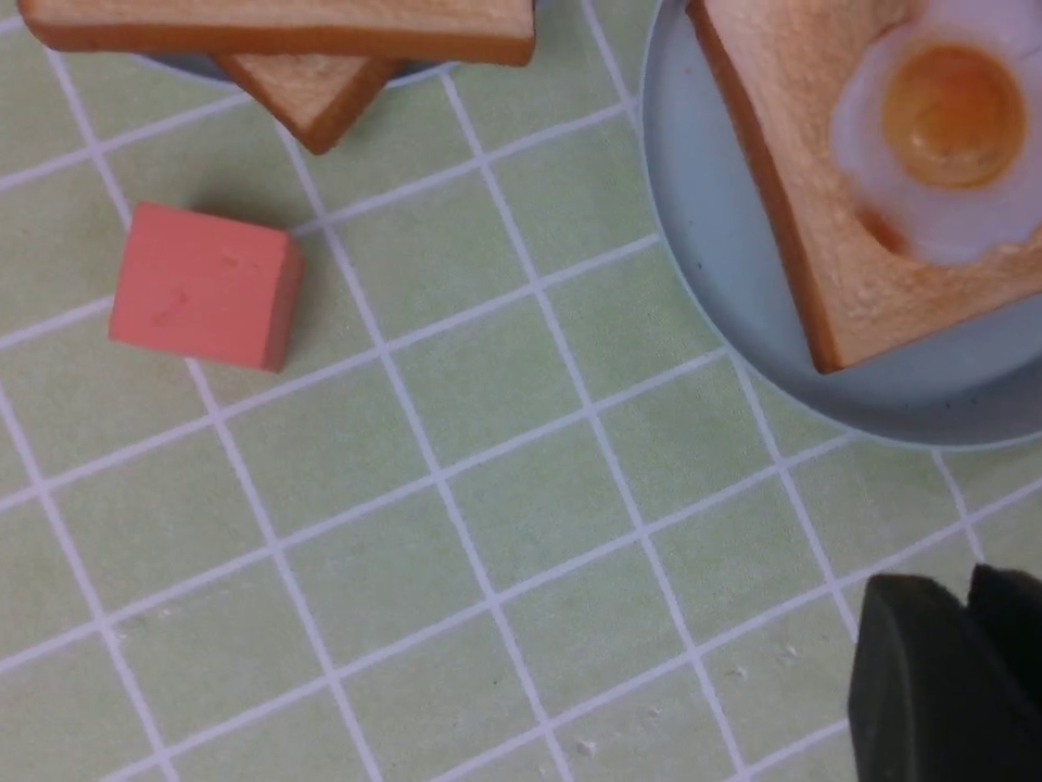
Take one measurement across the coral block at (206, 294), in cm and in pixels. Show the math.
Physical size ≈ 3.4 cm
Edges: (193, 357), (222, 219)
Apparent size = sqrt((222 - 193)^2 + (357 - 219)^2) = 141 px
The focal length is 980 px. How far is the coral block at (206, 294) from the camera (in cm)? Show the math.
Distance = focal length * physical size / apparent size = 980 * 3.4 / 141 = 23.6 cm
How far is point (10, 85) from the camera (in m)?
0.264
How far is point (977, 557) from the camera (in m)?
0.313
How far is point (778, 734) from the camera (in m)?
0.295
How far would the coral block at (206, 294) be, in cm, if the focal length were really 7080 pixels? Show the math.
Distance = focal length * physical size / apparent size = 7080 * 3.4 / 141 = 170.7 cm
